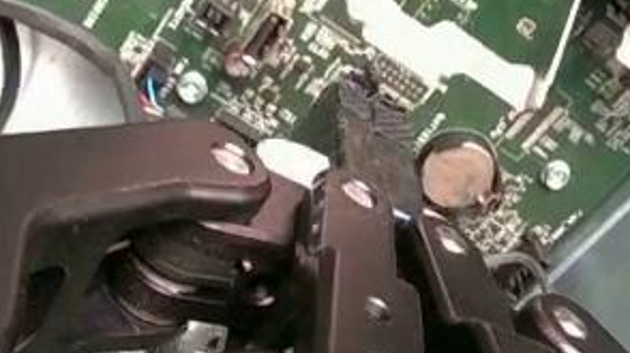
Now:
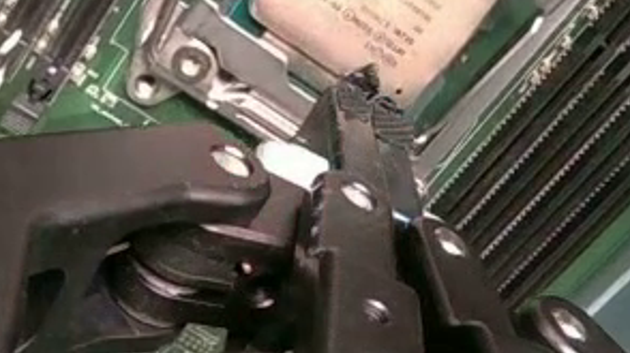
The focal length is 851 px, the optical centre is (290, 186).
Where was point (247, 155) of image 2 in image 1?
on the gripper
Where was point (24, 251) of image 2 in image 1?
on the gripper
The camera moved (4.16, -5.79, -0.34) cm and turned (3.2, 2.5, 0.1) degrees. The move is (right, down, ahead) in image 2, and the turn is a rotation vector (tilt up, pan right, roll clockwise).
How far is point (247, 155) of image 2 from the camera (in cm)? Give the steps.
Same point in image 1: it moves with the camera, so can't triangulate
Estimated depth ≈ 11.8 cm
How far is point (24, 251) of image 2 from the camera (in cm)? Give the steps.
Same point in image 1: it moves with the camera, so can't triangulate
Estimated depth ≈ 8.0 cm
